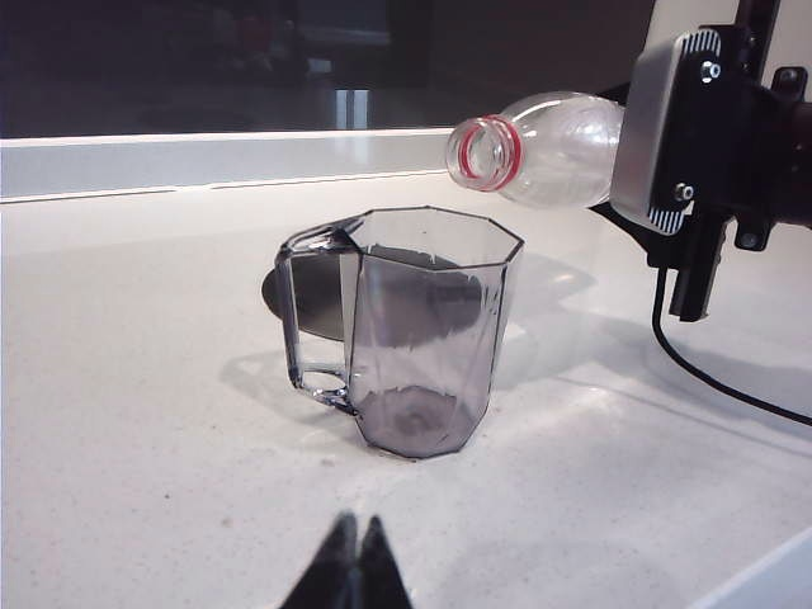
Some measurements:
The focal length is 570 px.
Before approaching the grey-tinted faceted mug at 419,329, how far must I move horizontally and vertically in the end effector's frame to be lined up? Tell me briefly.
You'd move 0.9 centimeters to the right and 4.7 centimeters down.
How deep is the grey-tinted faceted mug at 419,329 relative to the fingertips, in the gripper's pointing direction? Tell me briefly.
14.3 centimeters.
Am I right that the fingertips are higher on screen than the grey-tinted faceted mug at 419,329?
No.
